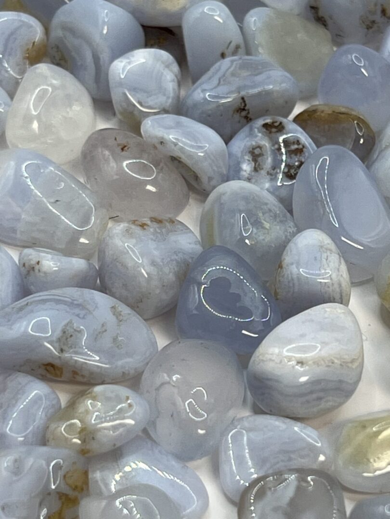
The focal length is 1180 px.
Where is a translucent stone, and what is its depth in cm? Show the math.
Location: (192, 396)
Endpoints: (179, 458), (203, 342)
Span in the image = √((203 − 179)² + (458 − 342)²) = 118 px
Real span ≈ 2.3 cm
Distance from the camera = focal length × real span / span in the image = 1180 × 2.3 / 118 = 23.0 cm
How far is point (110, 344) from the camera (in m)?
0.23
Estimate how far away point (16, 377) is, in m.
0.23
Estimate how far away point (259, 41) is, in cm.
28.9
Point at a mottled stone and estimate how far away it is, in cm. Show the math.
Location: (240, 94)
Endpoints: (180, 109), (296, 82)
Span in the image = √((296 − 180)² + (109 − 82)²) = 119 px
Real span ≈ 2.7 cm
Distance from the camera = focal length × real span / span in the image = 1180 × 2.7 / 119 = 26.8 cm
